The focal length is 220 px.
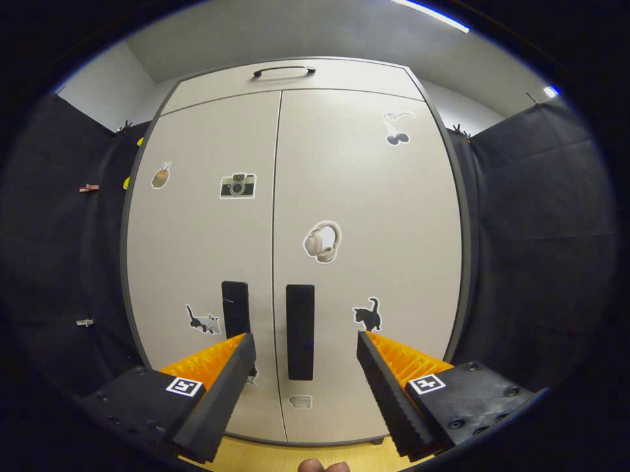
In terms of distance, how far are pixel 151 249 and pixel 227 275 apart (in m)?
0.138

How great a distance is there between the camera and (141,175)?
0.819 ft

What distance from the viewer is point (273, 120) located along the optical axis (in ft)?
0.850

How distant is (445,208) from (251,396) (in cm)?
43.2

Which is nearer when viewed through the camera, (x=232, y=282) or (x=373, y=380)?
(x=373, y=380)

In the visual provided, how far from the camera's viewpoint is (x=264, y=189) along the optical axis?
9.83 inches

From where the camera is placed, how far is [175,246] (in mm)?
243

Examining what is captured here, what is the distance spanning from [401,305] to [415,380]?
0.182 metres

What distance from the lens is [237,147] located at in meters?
0.255

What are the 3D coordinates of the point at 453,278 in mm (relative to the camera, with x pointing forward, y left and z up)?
(232, -186, -62)

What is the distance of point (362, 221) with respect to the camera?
0.243 metres

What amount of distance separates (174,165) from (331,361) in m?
0.392

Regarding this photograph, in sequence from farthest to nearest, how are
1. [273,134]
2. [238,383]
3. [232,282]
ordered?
[273,134], [232,282], [238,383]

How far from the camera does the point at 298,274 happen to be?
0.239m

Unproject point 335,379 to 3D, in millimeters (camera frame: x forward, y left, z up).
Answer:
(228, -32, -228)

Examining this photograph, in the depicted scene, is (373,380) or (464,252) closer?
(373,380)

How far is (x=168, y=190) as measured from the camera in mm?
249

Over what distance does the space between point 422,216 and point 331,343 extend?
8.51 inches

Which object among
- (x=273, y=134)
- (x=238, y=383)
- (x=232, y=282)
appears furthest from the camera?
(x=273, y=134)

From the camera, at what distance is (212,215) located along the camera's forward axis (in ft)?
0.810

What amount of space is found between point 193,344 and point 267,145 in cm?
34.3

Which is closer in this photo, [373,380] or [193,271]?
[373,380]

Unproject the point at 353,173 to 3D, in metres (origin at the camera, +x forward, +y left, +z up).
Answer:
(0.249, -0.049, 0.089)
